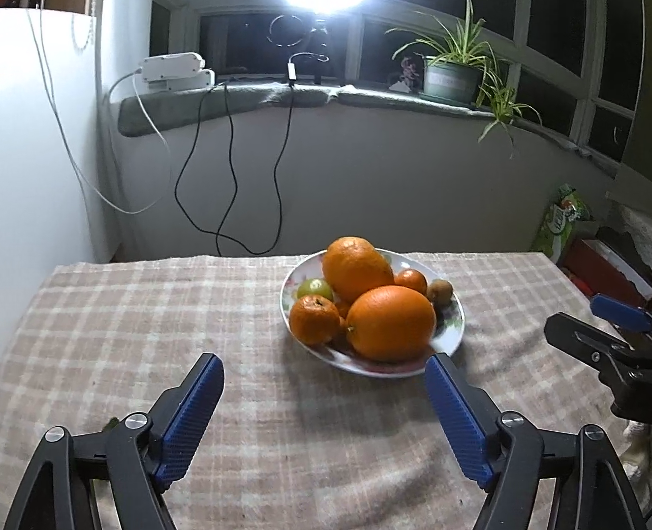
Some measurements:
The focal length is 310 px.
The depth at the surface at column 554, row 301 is 0.366m.
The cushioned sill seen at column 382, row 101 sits 0.562m from the camera.
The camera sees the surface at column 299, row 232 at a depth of 0.703m.
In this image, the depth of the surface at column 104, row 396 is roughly 0.202m.
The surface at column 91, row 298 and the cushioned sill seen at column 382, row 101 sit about 0.598m from each other.
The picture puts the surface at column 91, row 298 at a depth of 0.294m.
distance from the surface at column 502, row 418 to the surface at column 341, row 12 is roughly 1.439m
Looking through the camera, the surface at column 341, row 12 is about 0.996m away.
